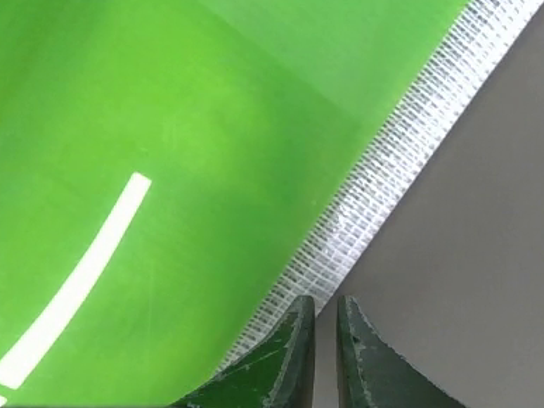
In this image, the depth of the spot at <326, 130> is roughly 150 millimetres.
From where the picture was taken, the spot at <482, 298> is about 160 millimetres away.
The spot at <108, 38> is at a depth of 143 millimetres.
